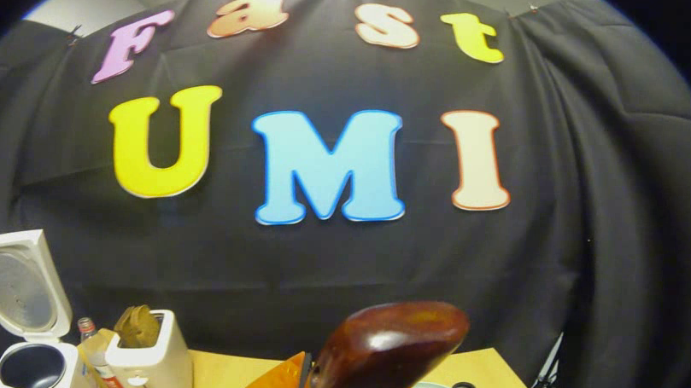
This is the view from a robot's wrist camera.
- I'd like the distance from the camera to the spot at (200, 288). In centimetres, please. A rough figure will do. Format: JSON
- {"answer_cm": 57}
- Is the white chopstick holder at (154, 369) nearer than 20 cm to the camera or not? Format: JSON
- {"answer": false}
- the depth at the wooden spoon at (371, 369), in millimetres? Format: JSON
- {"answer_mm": 47}
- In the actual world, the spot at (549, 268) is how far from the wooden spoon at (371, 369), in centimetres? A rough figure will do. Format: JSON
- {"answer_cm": 80}
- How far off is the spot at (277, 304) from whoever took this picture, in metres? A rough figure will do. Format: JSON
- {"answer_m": 0.60}
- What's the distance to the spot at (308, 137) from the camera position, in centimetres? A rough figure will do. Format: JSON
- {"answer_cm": 63}
